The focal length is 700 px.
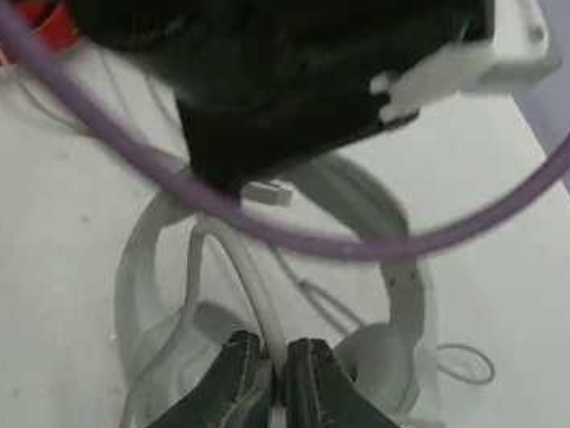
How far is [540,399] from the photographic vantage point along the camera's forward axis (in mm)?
588

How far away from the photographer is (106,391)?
0.48 metres

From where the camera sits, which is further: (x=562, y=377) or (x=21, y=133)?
(x=562, y=377)

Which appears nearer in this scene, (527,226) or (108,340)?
(108,340)

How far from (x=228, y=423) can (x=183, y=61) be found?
5.66 inches

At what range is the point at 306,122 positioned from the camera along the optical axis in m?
0.28

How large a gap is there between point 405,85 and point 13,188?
1.206 feet

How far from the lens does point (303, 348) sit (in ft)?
0.43

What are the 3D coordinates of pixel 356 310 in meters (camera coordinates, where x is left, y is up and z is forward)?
(-0.059, -0.080, 0.572)

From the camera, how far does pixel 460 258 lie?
0.63 metres

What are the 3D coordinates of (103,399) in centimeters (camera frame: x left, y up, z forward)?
(12.8, -13.1, 48.2)

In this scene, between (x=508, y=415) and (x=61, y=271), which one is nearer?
(x=61, y=271)

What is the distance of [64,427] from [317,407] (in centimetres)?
41.6

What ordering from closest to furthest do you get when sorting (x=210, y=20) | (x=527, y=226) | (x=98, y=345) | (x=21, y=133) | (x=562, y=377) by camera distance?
(x=210, y=20), (x=98, y=345), (x=21, y=133), (x=562, y=377), (x=527, y=226)

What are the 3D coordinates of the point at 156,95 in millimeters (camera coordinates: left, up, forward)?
(110, 100, 606)

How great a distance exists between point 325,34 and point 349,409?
124 mm

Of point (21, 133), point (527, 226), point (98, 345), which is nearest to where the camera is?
point (98, 345)

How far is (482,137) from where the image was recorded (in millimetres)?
704

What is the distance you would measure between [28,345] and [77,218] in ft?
0.35

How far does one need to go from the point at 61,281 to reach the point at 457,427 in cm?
33.2

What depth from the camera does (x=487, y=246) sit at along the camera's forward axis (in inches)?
25.37

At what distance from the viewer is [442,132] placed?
0.69m

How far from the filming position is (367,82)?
0.867 feet
